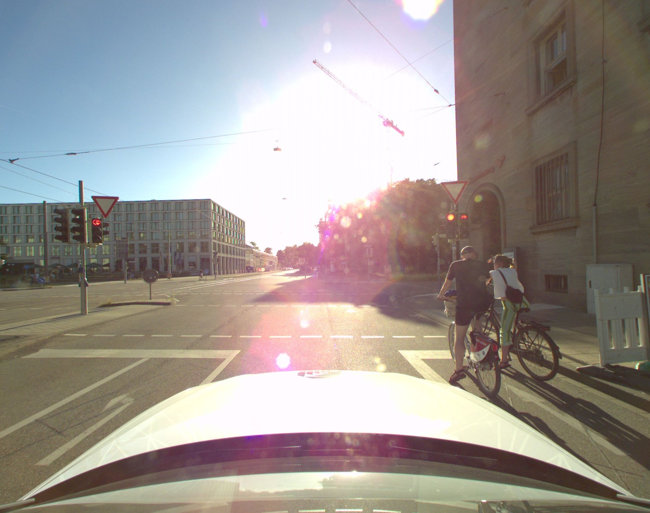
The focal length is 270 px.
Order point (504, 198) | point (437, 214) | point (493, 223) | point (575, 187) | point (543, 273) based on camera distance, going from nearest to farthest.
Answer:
point (575, 187), point (543, 273), point (504, 198), point (493, 223), point (437, 214)

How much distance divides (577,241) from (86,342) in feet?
42.1

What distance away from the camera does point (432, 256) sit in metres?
42.6

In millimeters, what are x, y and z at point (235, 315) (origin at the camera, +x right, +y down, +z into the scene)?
(-2987, 1934, 8867)

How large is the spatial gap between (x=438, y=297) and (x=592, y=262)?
646 centimetres

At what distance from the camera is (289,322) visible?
7.75 m

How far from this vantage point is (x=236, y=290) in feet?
62.0

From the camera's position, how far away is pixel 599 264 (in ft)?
23.6

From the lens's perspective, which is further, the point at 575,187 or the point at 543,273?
the point at 543,273

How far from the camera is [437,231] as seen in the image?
41.3 meters

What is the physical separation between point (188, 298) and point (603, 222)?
53.0 ft

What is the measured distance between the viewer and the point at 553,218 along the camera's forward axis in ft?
30.2

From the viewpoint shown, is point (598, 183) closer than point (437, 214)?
Yes

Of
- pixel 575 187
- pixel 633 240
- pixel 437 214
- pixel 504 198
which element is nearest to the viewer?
pixel 633 240

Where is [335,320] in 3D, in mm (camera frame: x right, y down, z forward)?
(298, 1928, 8293)

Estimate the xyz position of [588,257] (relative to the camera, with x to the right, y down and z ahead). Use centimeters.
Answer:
(726, 5, 782)

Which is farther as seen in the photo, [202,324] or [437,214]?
[437,214]

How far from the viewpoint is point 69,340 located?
574cm

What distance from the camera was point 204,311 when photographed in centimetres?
966

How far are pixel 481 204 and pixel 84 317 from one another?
54.6 feet

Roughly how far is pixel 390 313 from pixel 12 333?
1024 centimetres

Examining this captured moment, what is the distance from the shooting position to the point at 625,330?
149 inches

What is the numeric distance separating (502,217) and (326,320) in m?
8.48
